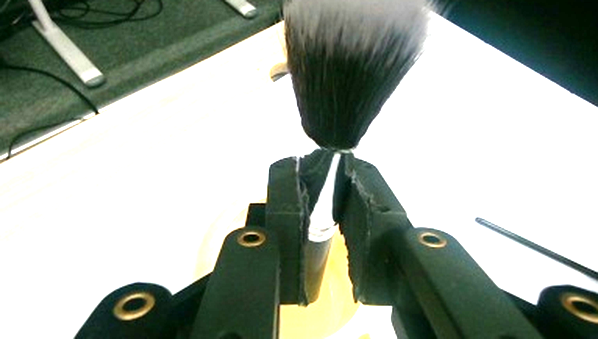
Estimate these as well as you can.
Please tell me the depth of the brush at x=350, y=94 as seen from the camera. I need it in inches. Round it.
about 3 inches
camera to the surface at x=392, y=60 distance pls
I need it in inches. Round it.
about 3 inches
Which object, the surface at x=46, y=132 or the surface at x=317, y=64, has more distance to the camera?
the surface at x=46, y=132
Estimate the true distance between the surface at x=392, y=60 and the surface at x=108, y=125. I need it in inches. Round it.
about 14 inches
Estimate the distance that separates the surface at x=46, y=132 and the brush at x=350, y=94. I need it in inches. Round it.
about 56 inches
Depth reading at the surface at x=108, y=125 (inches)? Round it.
about 14 inches
